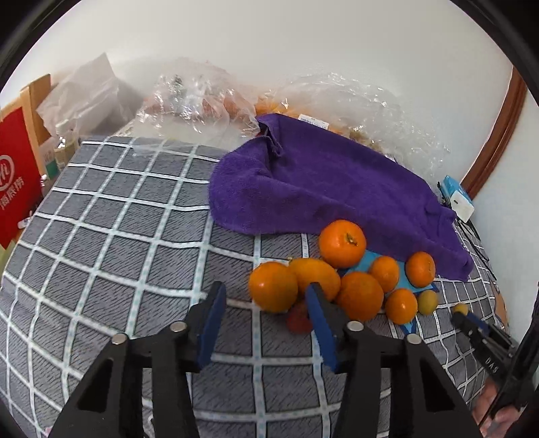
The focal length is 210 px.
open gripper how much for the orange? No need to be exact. About 0.03 metres.
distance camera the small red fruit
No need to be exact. About 0.12 metres.
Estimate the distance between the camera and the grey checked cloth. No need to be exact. About 0.13 metres.
